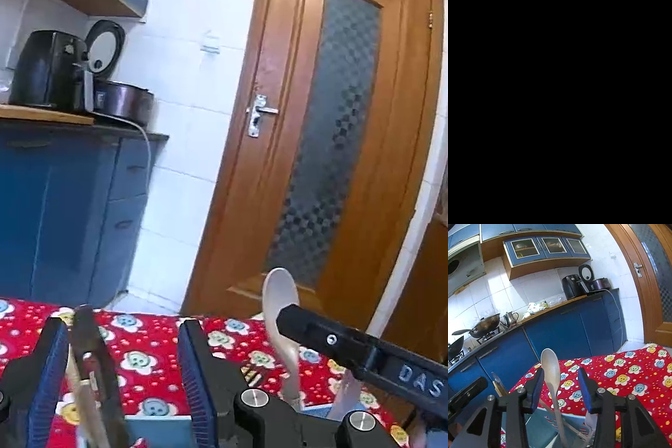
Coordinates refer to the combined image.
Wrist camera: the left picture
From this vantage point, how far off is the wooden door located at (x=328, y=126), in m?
1.44 metres

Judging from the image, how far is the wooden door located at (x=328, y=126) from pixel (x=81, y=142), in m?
0.99 metres

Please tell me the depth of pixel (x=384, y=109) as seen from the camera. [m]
1.39 metres

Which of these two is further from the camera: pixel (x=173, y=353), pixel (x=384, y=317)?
Pixel (x=384, y=317)

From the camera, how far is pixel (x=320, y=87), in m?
1.42 metres

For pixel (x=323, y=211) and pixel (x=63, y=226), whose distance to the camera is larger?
Pixel (x=323, y=211)

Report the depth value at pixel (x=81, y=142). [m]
0.96 metres

